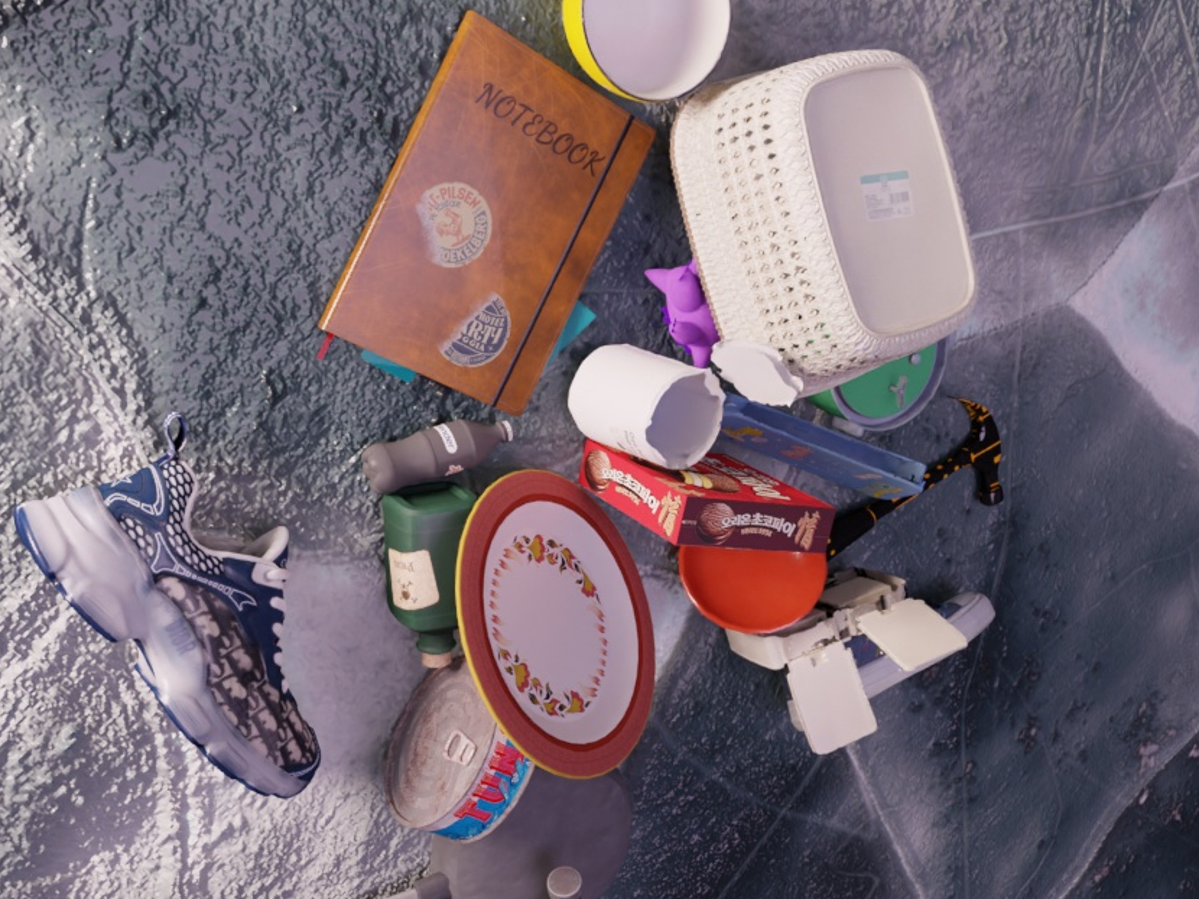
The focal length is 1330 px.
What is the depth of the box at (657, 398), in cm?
96.8
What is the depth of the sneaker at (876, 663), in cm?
122.1
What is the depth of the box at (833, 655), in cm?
111.2
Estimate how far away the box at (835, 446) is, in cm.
109.1
